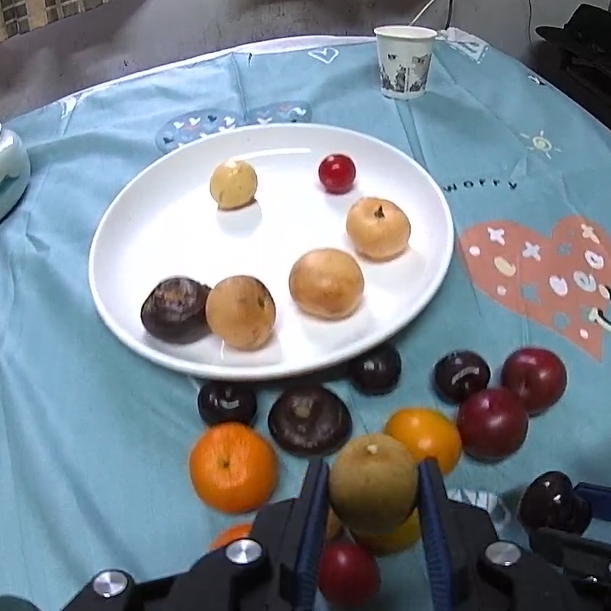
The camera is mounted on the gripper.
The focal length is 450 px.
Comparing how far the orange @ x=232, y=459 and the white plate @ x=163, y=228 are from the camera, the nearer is the orange.
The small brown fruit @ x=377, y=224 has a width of 4 cm.
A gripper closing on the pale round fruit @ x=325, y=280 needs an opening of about 4 cm.
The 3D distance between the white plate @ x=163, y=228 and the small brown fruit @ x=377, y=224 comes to 17 cm.
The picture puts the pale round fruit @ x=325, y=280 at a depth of 25 cm.
